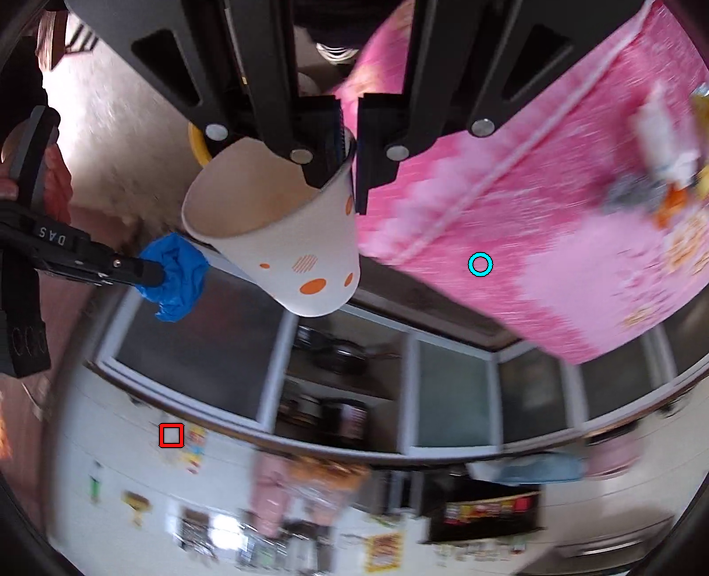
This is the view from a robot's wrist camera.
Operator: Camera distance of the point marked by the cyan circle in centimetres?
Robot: 28.2
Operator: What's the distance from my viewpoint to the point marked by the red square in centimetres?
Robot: 73.7
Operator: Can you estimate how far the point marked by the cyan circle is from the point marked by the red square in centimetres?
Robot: 115.1
